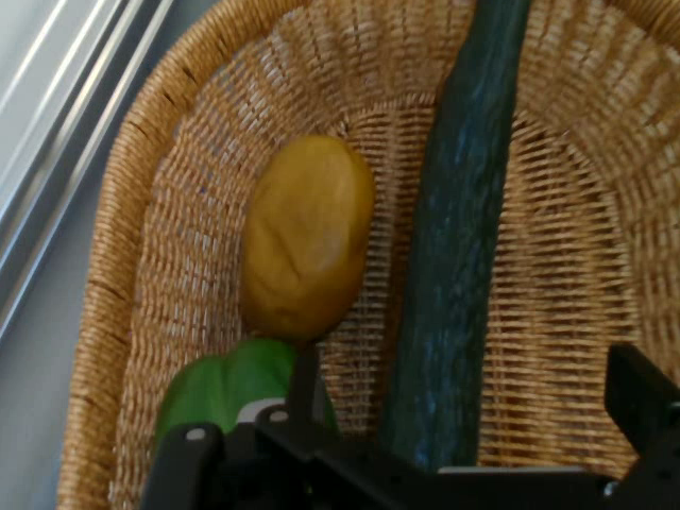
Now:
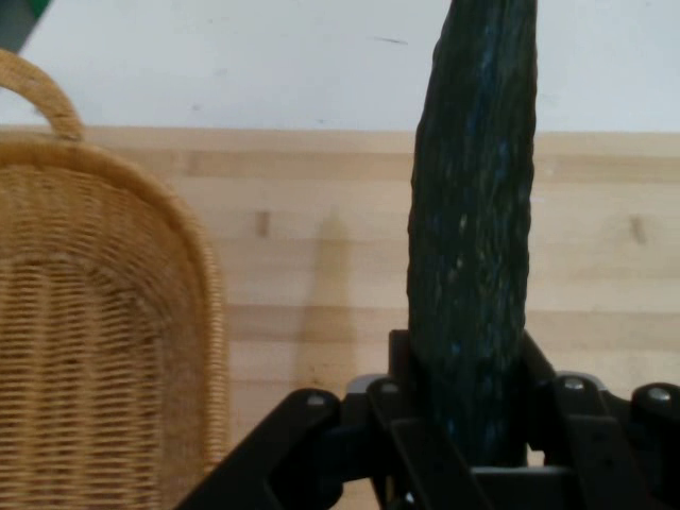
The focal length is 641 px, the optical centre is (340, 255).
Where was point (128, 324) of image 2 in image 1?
[562, 177]
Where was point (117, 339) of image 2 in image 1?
[551, 195]
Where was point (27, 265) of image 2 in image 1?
[419, 107]
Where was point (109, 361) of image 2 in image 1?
[546, 222]
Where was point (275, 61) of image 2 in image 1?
out of view
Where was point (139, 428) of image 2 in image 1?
[601, 305]
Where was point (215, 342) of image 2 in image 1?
out of view
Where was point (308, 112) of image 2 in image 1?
out of view
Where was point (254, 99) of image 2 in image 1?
out of view
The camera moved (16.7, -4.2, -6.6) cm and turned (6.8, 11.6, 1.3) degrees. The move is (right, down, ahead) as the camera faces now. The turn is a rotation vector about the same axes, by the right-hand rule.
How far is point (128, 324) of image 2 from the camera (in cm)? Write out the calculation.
In image 1: (562, 177)
Lens distortion: small
Corrected for the turn = (562, 177) rotated by (-6.8, -11.6, -1.3) degrees = (422, 252)
Shift in x = 422 − 128 = 294 px
Pixels from centre = 422 − 340 = 82 px
Depth = (focal length × move right − pixels from centre × move ahead) ÷ shift = (641 × 16.7 − 82 × (-6.6)) ÷ 294 = (10704.7 − (-541.2)) ÷ 294 = 11245.9 ÷ 294 = 38.3 cm
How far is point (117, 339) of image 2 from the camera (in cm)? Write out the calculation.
In image 1: (551, 195)
Lens distortion: small
Corrected for the turn = (551, 195) rotated by (-6.8, -11.6, -1.3) degrees = (413, 269)
Shift in x = 413 − 117 = 296 px
Pixels from centre = 413 − 340 = 73 px
Depth = (focal length × move right − pixels from centre × move ahead) ÷ shift = (641 × 16.7 − 73 × (-6.6)) ÷ 296 = (10704.7 − (-481.8)) ÷ 296 = 11186.5 ÷ 296 = 37.8 cm
